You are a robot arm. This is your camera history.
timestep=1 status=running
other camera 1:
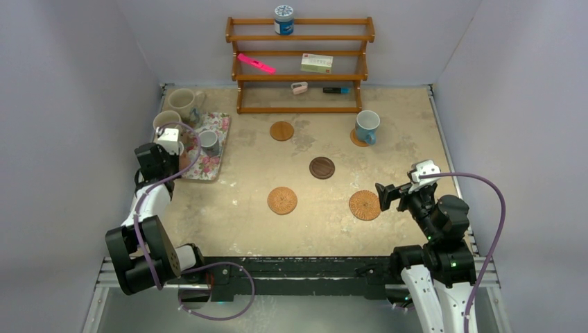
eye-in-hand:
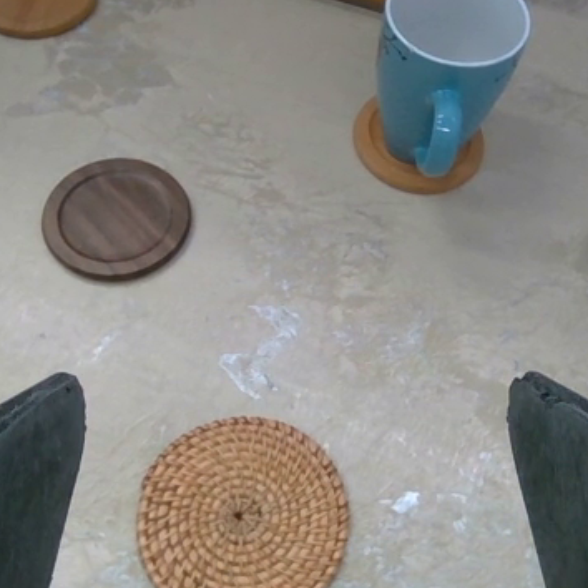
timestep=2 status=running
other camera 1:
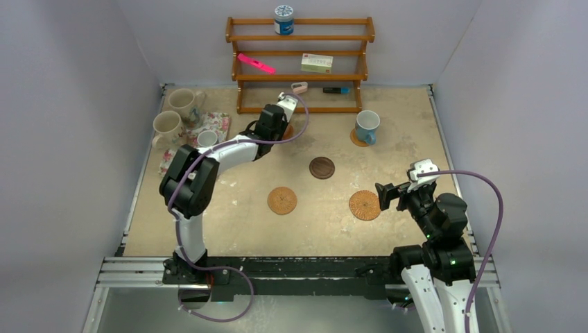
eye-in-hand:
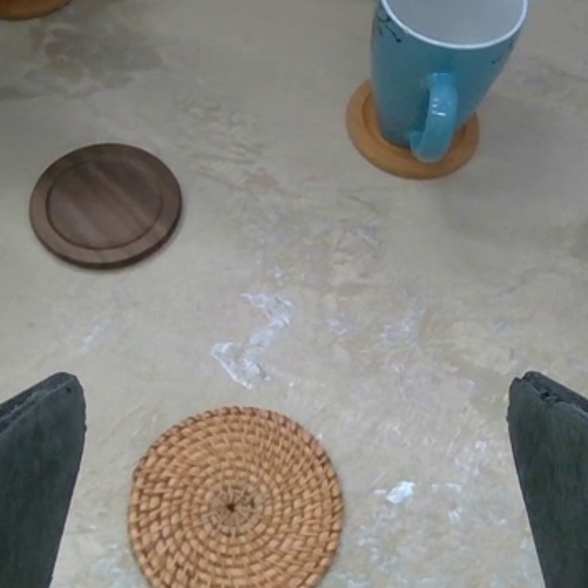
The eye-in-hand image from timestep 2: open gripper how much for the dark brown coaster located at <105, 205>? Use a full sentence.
From the image, the width of the dark brown coaster located at <105, 205> is estimated at 91 millimetres.

